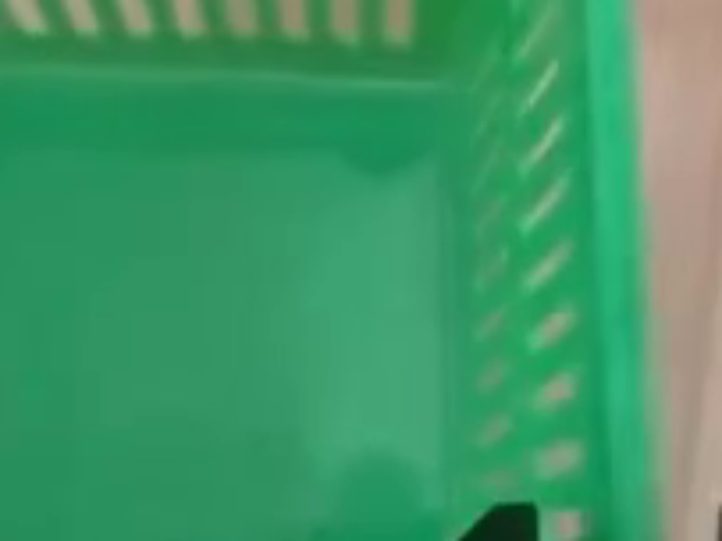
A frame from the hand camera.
What's the depth to the point at (666, 55)? 17.0 centimeters
Depth of the point at (158, 154) from the viewer? 17.1 centimeters
Let me check the distance from the point at (535, 492) to the point at (158, 154). 7.8 centimeters
closer to camera: the point at (535, 492) or the point at (243, 453)? The point at (535, 492)
camera to the point at (328, 250) distance pls 16.6 centimeters
Do you think the point at (136, 165) or the point at (535, 350) is closer to the camera? The point at (535, 350)
What's the 3D distance the point at (136, 165) to the point at (666, 55)? 7.8 centimeters
